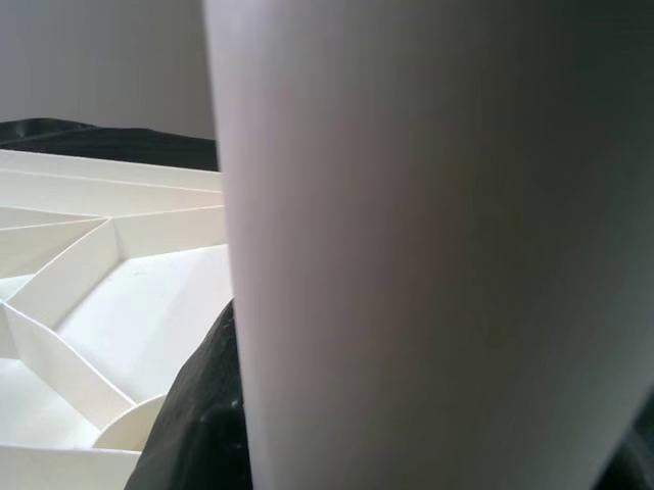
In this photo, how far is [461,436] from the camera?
7.6 cm

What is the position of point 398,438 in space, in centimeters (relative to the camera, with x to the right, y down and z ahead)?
(1.3, 3.7, 7.6)

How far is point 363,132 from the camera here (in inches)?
2.43

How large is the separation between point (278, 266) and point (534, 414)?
5.4cm

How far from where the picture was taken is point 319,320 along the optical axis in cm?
7.2

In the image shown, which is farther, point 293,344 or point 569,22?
point 293,344

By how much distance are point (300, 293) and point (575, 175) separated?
0.047 metres

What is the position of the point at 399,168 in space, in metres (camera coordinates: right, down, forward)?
(0.011, -0.011, 0.062)

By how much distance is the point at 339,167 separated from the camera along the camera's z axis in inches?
2.52

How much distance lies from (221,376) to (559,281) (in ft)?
0.206

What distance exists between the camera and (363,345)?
71 millimetres

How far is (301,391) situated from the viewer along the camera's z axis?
3.01 inches

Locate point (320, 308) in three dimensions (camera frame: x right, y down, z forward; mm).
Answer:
(-1, 12, 72)

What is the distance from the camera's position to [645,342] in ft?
0.239

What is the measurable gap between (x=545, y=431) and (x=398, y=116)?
0.212 ft

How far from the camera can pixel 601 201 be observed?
0.062 m

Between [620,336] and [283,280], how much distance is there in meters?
0.060

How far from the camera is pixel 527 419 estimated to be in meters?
0.075
